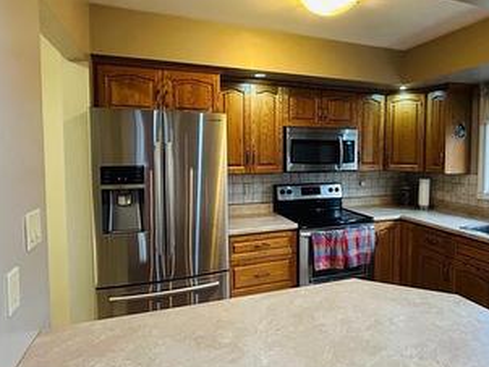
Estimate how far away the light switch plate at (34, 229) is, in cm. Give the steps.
Edge pixels: (32, 210), (34, 249)
Physical size ≈ 12.3 cm
Apparent size = √((34 − 32)² + (249 − 210)²) = 39 px
Focal length ≈ 350 px
Depth = focal length × physical size ÷ apparent size = 350 × 12.3 ÷ 39 = 110.4 cm
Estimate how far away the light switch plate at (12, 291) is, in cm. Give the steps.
Edge pixels: (12, 268), (13, 314)
Physical size ≈ 12.4 cm
Apparent size = √((13 − 12)² + (314 − 268)²) = 46 px
Depth = focal length × physical size ÷ apparent size = 350 × 12.4 ÷ 46 = 94.3 cm
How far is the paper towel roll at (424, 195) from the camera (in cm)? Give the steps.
Edge pixels: (424, 177), (423, 209)
Physical size ≈ 33.7 cm
Apparent size = √((424 − 423)² + (209 − 177)²) = 32 px
Depth = focal length × physical size ÷ apparent size = 350 × 33.7 ÷ 32 = 368.6 cm
